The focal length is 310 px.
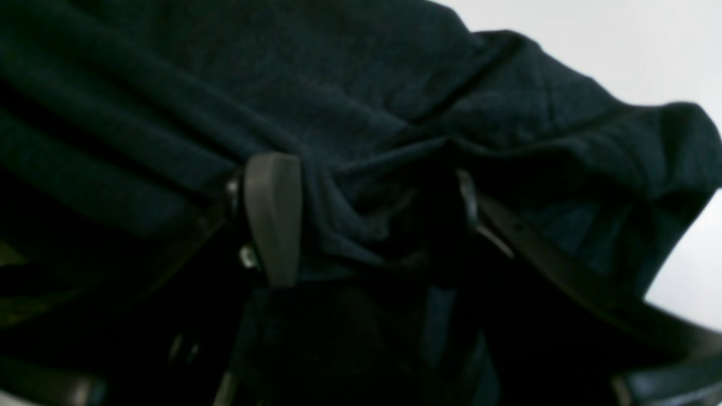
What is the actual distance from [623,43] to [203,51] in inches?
6.26

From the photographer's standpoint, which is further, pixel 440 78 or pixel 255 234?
pixel 440 78

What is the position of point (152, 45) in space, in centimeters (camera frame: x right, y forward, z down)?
(-7.8, 11.5, -5.9)

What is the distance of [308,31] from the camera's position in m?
0.115

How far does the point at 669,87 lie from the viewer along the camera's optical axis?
0.114 metres

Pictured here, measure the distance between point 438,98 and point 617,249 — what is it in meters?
0.083

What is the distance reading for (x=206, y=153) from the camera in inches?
4.32

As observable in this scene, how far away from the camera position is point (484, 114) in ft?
0.348

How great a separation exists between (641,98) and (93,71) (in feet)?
0.665

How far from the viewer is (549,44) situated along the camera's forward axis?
115 millimetres

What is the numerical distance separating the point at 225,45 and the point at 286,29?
23 mm

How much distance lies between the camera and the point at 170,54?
0.115 meters

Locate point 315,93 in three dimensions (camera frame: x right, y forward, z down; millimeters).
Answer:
(-17, 113, -40)

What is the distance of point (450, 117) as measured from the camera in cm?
10.6

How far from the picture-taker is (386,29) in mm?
113

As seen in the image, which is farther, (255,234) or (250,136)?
(250,136)

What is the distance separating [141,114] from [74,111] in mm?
23

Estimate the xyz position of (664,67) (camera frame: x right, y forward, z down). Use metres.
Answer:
(0.114, 0.115, -0.051)

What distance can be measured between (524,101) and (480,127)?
0.018 metres

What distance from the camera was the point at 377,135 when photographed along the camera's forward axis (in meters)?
0.110
